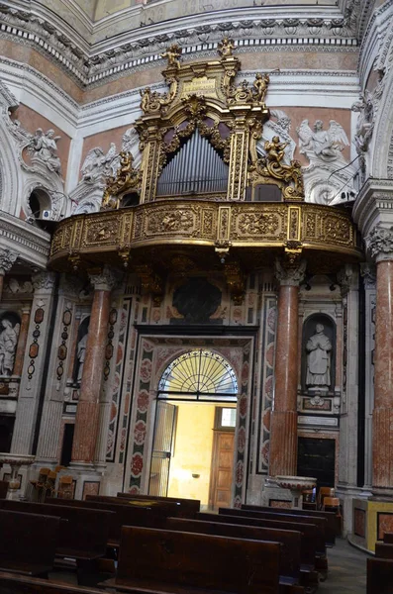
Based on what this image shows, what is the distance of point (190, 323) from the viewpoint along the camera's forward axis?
50.2 ft

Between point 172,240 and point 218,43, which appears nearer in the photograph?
point 172,240

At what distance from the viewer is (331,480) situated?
13.4m

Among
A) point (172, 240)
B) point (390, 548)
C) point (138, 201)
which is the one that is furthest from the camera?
point (138, 201)

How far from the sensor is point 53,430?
1554 cm

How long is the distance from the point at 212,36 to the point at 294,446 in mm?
10928

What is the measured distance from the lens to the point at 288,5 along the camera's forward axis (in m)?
16.0

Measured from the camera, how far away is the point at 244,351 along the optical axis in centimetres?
1510

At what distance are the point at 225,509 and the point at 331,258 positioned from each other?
756cm

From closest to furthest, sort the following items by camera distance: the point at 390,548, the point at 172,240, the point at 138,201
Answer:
the point at 390,548
the point at 172,240
the point at 138,201

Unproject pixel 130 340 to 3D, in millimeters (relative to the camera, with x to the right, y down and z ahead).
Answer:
(-1681, 1091, 15719)

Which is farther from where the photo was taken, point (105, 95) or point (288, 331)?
point (105, 95)

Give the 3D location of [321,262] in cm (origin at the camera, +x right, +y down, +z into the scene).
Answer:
(283, -77, 1407)

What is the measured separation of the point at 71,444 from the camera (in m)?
15.6

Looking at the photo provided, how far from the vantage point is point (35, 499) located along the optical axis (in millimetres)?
14516

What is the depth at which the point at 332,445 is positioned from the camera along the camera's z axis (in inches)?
533

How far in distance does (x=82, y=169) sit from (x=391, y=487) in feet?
37.7

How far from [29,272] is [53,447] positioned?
4.68 meters

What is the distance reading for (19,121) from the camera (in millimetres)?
15828

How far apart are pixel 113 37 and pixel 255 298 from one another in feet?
29.4

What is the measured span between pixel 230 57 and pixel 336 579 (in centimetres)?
1284

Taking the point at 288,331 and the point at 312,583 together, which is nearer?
the point at 312,583

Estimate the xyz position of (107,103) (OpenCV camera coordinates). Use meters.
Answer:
(-2.55, -5.53, 17.72)
